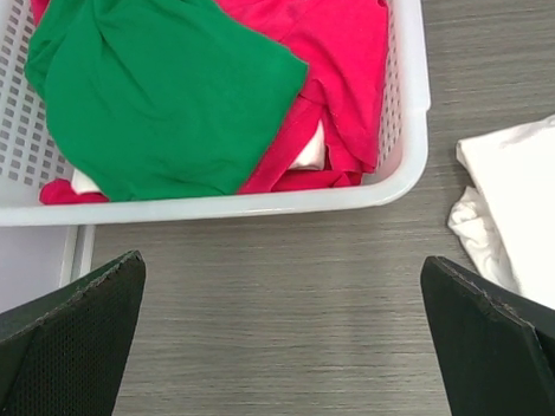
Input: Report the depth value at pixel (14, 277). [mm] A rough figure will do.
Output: Pixel (14, 277) is at a depth of 404 millimetres.
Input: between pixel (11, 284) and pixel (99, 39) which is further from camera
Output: Of pixel (11, 284) and pixel (99, 39), the camera is farther from pixel (11, 284).
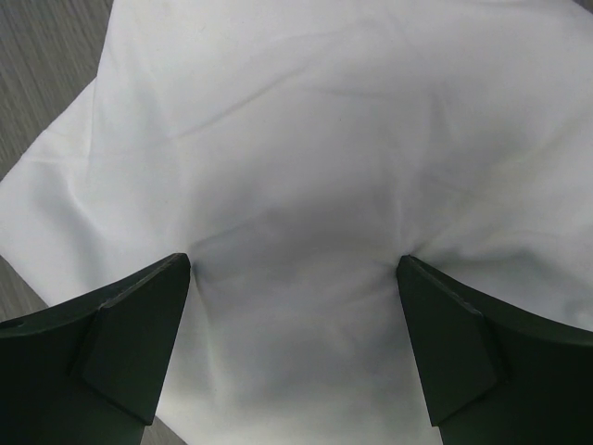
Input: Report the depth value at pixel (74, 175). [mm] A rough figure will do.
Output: Pixel (74, 175) is at a depth of 155 millimetres.
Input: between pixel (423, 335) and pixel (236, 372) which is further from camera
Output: Of pixel (423, 335) and pixel (236, 372), the camera is farther from pixel (236, 372).
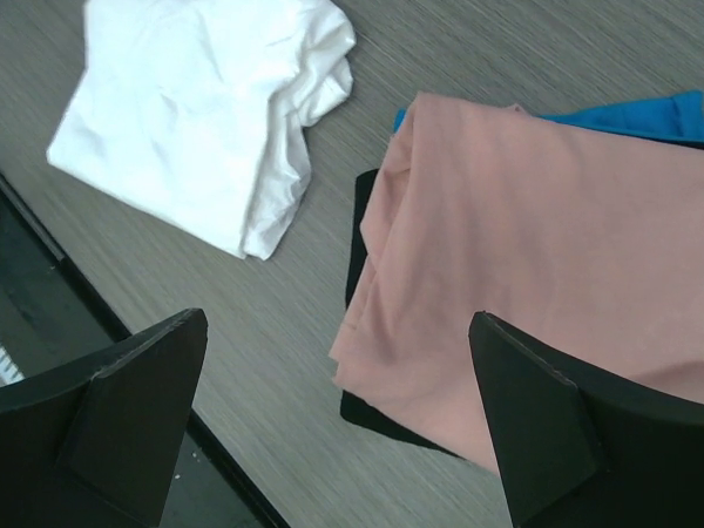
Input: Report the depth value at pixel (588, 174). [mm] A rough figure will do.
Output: Pixel (588, 174) is at a depth of 277 millimetres.
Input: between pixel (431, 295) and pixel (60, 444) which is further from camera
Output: Of pixel (431, 295) and pixel (60, 444), the camera is farther from pixel (431, 295).
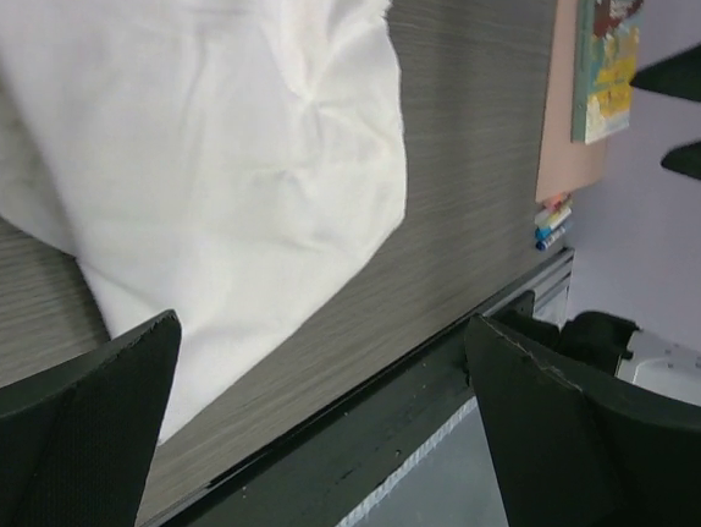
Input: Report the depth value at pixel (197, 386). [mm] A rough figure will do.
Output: Pixel (197, 386) is at a depth of 245 millimetres.
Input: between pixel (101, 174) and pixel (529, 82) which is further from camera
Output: Of pixel (101, 174) and pixel (529, 82), the camera is farther from pixel (529, 82).
